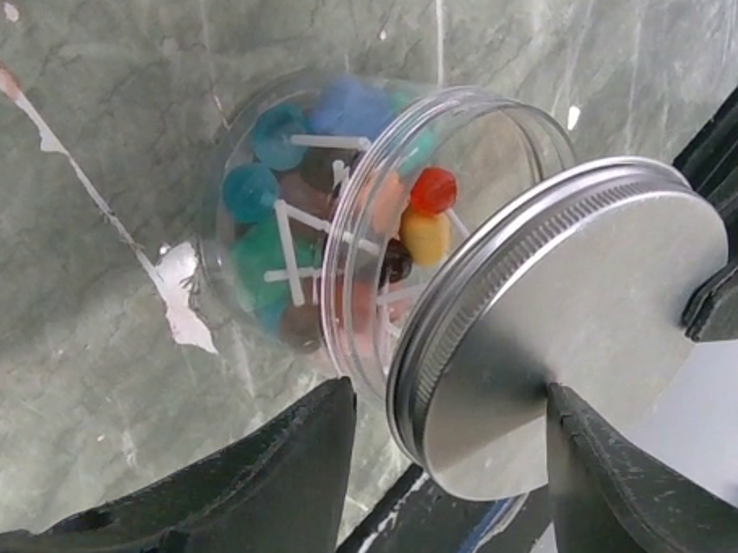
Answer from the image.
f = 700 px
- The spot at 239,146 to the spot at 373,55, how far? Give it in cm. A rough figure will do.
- 5 cm.
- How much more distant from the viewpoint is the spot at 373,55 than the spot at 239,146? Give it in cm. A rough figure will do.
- 3 cm.
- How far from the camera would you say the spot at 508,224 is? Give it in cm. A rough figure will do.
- 12 cm.
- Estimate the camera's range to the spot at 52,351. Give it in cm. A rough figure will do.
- 17 cm.
